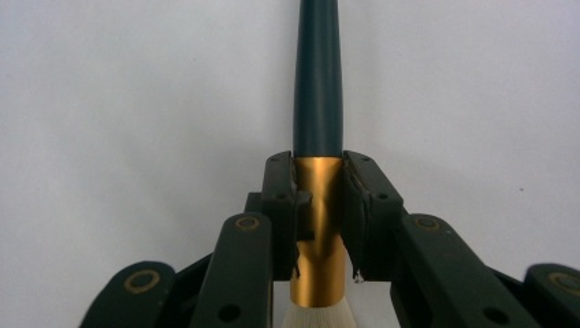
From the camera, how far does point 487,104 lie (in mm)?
119

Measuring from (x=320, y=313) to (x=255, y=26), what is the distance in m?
0.116

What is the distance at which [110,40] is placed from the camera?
0.449 ft

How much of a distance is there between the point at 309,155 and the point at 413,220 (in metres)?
0.036

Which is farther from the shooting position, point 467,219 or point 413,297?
point 467,219

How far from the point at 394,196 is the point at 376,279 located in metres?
0.023

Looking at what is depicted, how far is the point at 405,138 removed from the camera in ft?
0.397

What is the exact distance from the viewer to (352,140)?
4.85 inches

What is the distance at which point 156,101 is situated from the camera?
0.133 m

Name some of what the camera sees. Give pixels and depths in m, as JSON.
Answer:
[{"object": "brush", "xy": [318, 103], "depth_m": 0.093}]

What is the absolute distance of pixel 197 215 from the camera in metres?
0.128

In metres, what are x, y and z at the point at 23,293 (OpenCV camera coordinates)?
(-0.119, 0.058, 0.133)

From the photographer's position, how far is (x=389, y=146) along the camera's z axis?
121mm

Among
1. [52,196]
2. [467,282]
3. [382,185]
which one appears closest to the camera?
[467,282]

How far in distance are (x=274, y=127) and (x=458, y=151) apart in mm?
76

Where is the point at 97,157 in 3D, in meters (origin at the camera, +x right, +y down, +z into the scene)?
(-0.087, -0.003, 0.134)

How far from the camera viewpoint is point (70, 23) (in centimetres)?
13.9

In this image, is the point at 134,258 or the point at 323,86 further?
the point at 134,258
